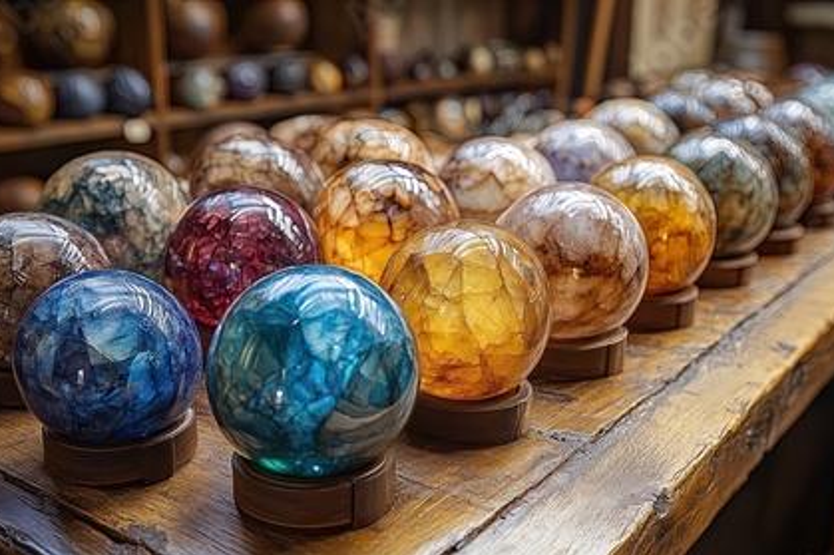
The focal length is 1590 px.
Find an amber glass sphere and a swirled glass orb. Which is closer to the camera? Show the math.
Amber glass sphere: pixel (470, 307), depth ≈ 86.1 cm
Swirled glass orb: pixel (313, 372), depth ≈ 77.7 cm
Depths: 77.7 < 86.1
Closer: swirled glass orb
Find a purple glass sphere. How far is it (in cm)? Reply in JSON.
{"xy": [233, 247], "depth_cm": 92.7}
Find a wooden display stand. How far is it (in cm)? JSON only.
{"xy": [315, 496], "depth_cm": 79.9}
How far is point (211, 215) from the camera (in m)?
0.936
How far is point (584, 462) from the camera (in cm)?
88.6
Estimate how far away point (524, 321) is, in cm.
87.3
